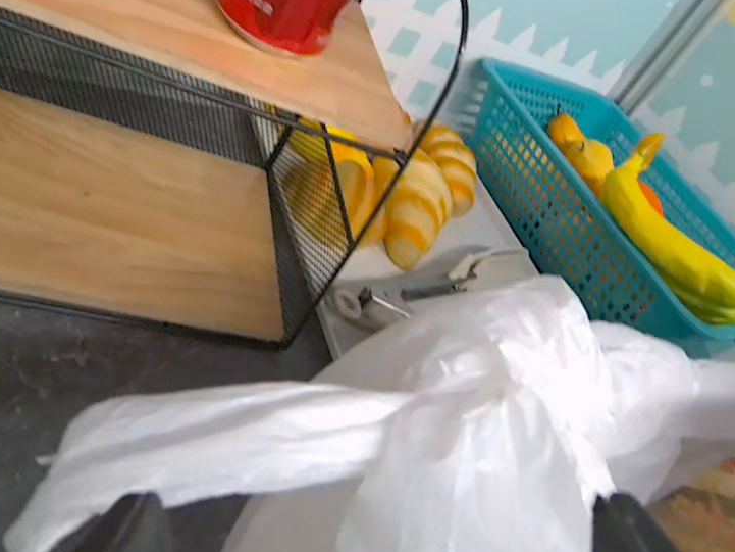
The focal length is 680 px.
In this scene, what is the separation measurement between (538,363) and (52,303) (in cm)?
28.1

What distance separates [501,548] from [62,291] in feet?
0.93

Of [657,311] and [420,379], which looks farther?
[657,311]

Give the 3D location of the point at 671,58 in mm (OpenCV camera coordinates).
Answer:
(385, -259, 829)

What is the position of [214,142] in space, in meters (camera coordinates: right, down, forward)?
(-0.121, -0.102, 0.535)

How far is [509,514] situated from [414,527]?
0.03 m

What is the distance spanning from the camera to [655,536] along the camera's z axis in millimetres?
89

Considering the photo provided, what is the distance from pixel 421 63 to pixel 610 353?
0.52m

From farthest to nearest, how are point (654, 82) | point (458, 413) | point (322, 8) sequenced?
point (654, 82)
point (322, 8)
point (458, 413)

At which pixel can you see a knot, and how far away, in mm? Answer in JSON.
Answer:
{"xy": [452, 401], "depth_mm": 207}

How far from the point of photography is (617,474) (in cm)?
25.3

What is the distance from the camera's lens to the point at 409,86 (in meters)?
0.73

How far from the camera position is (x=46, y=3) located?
0.891 feet

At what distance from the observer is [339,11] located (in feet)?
1.09

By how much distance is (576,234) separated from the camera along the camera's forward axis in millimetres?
645

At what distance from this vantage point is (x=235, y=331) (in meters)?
0.43

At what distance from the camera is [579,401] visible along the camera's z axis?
0.22 m

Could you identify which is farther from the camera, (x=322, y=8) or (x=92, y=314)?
(x=92, y=314)
